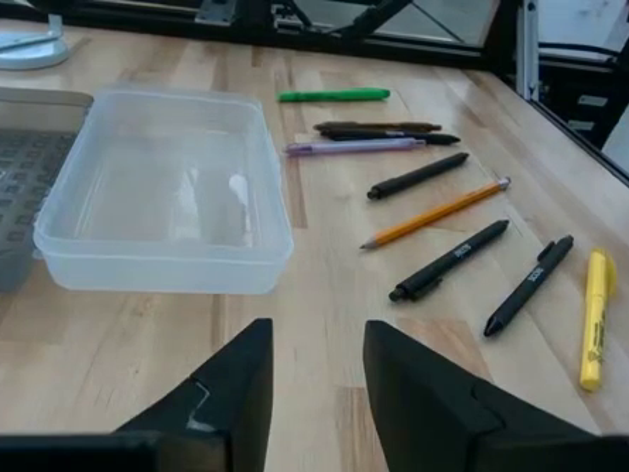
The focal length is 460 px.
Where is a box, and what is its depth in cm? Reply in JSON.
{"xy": [168, 191], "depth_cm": 34.4}
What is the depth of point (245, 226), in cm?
32.0
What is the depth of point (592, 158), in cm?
49.3
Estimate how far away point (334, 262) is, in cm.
31.1
